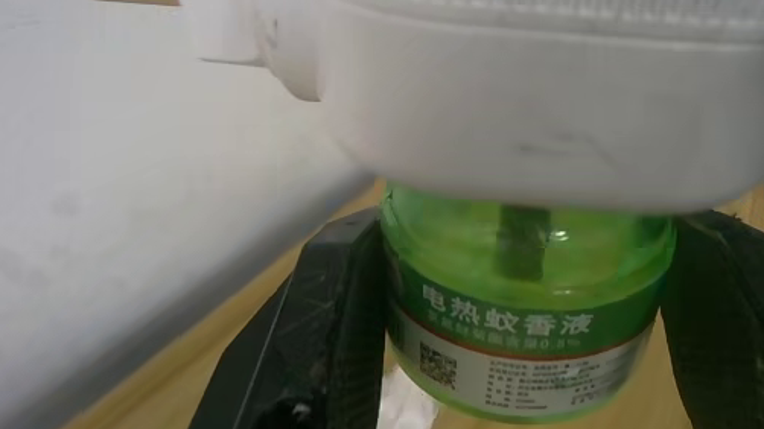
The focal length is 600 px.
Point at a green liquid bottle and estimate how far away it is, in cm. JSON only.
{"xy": [522, 318], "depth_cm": 6.8}
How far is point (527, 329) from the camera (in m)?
0.068
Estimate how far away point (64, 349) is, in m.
0.207
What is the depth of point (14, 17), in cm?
15.0
